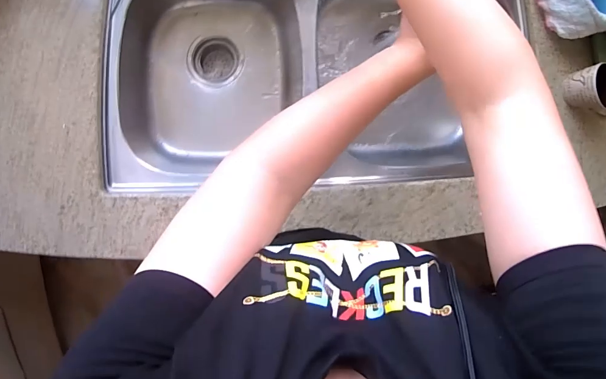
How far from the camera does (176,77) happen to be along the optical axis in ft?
2.234

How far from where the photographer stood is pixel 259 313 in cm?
21.9

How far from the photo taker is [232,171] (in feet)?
0.990

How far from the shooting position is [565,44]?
1.985 feet

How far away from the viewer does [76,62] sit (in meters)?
0.488

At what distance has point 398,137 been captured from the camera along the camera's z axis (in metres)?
0.806

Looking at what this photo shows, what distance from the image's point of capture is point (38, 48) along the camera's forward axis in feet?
1.545
